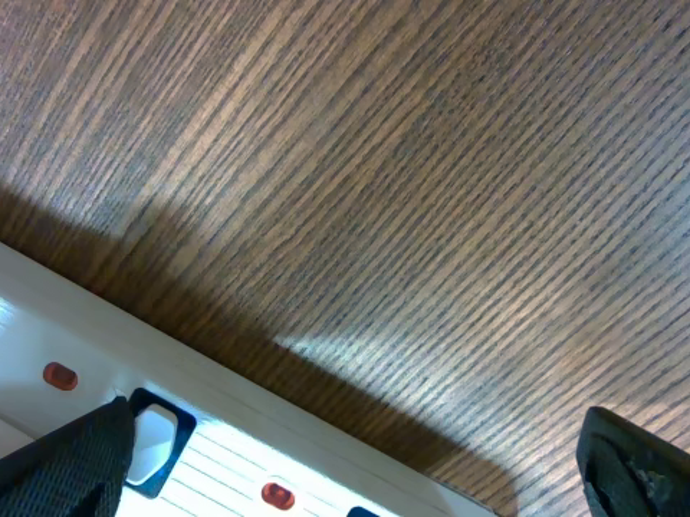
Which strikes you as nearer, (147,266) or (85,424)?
(85,424)

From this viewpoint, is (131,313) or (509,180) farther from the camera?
(131,313)

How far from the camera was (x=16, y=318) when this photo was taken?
0.103 metres

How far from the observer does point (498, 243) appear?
10.1 cm

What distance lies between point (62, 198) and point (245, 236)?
0.047 metres

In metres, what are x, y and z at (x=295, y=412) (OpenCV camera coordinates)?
(-0.012, 0.039, 0.117)

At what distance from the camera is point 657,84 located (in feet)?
0.289

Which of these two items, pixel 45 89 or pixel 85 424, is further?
pixel 45 89

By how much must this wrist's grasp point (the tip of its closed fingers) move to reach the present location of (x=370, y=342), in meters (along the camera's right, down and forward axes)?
(0.004, -0.014, 0.018)

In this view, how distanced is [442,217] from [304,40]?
0.155ft

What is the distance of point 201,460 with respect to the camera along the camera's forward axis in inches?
4.09

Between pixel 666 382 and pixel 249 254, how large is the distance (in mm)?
101

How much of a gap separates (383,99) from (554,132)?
0.036m

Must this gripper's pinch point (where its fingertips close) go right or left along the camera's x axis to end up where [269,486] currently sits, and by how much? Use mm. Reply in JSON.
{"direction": "left", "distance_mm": 19}

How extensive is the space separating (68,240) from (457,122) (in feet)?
0.321

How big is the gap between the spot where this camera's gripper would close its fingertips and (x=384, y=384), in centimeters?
2.2

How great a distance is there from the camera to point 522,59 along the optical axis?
0.091m

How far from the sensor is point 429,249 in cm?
10.4

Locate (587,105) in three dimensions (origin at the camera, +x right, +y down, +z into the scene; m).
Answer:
(0.048, -0.030, 0.091)

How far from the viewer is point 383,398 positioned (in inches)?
4.56

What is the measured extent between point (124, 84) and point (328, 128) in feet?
0.156

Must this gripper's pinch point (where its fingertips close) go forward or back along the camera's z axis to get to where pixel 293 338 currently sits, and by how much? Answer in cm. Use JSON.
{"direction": "forward", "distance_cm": 2.0}

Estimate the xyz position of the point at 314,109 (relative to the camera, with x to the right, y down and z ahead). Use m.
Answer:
(-0.006, -0.032, 0.100)

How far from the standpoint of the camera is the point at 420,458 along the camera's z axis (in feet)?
0.391

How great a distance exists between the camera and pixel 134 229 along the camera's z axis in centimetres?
11.4
